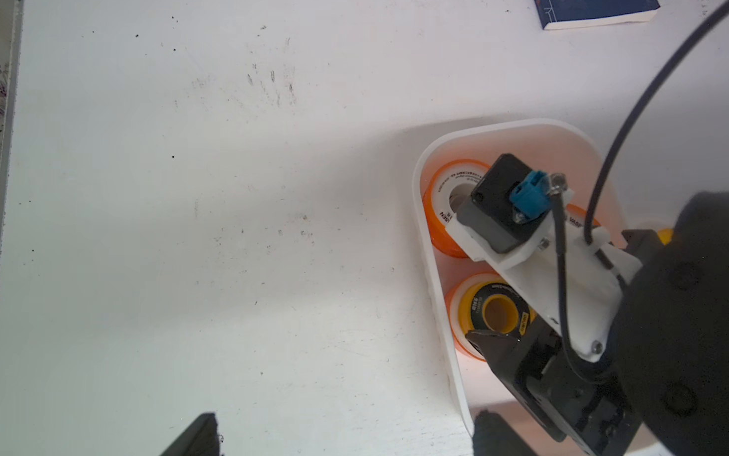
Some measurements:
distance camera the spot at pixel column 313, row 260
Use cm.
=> In camera coordinates, the spot at pixel column 313, row 260 has a depth of 31.8 cm.
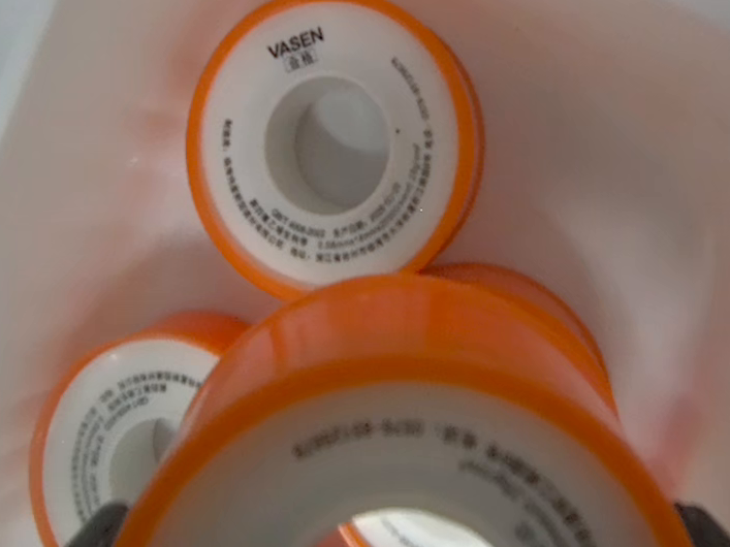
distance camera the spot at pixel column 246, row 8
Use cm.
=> In camera coordinates, the spot at pixel column 246, row 8 has a depth of 17.6 cm.
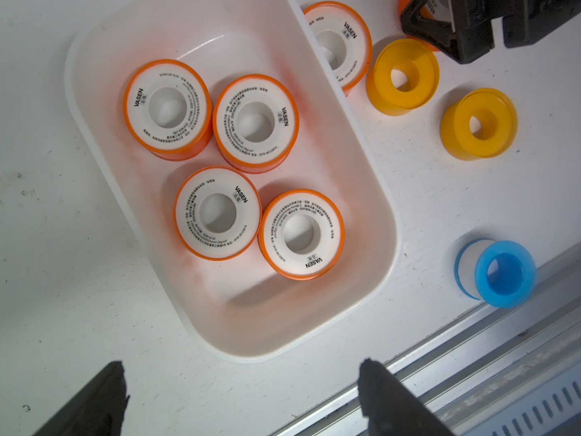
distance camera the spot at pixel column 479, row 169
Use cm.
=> In camera coordinates, the spot at pixel column 479, row 169 has a depth of 28.2 cm.
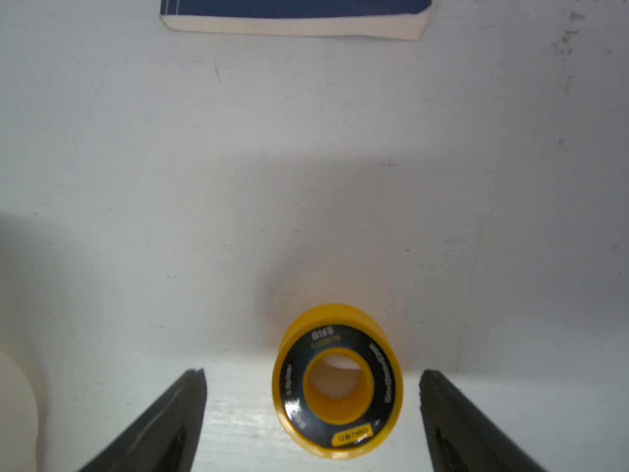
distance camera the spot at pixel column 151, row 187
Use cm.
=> In camera coordinates, the spot at pixel column 151, row 187 has a depth of 13.3 cm.
